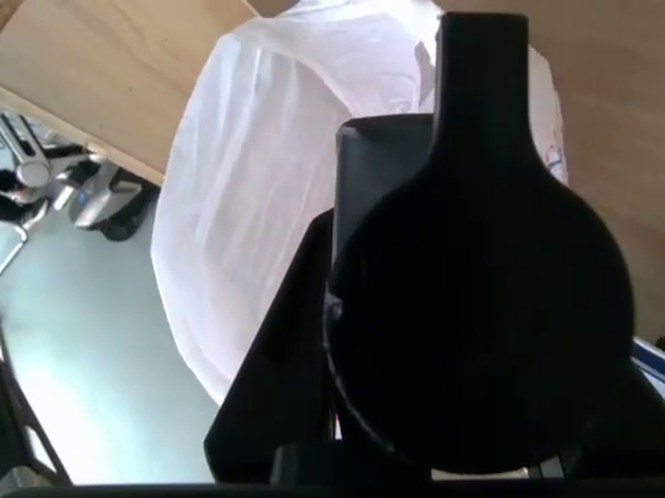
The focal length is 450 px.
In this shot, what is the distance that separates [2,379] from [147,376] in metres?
1.229

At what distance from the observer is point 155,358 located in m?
1.671

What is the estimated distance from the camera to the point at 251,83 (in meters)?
0.323

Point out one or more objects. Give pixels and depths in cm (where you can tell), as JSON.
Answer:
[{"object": "bag", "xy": [258, 206], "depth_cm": 35.0}, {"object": "box", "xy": [381, 166]}]

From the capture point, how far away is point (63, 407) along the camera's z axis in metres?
1.849

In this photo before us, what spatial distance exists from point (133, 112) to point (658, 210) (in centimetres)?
63.4

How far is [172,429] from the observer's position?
4.913ft

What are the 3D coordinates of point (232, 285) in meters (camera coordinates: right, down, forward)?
(-0.070, 0.026, 0.331)

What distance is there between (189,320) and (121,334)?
1.715 meters

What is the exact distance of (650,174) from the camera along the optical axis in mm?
317

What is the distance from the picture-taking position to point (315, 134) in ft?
1.253

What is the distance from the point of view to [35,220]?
2.620 m

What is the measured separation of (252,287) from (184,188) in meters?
0.089

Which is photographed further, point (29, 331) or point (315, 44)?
point (29, 331)

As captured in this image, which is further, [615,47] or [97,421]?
[97,421]

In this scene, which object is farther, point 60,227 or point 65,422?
point 60,227

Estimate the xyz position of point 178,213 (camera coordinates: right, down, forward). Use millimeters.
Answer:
(-98, -23, 301)

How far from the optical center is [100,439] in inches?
65.32
